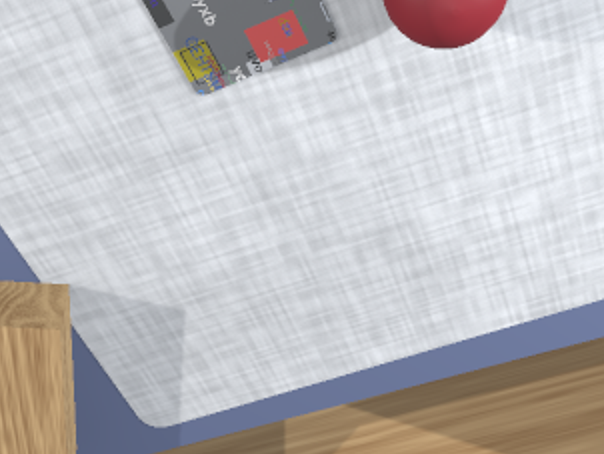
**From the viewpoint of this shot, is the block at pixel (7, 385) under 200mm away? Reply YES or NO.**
NO

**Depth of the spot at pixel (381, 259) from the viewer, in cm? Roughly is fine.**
40cm

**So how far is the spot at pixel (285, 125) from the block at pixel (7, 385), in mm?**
155mm

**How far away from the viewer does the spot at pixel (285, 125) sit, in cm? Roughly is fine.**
36cm

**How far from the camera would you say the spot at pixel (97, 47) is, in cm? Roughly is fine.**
34cm

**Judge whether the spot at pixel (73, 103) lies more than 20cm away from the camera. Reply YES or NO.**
YES

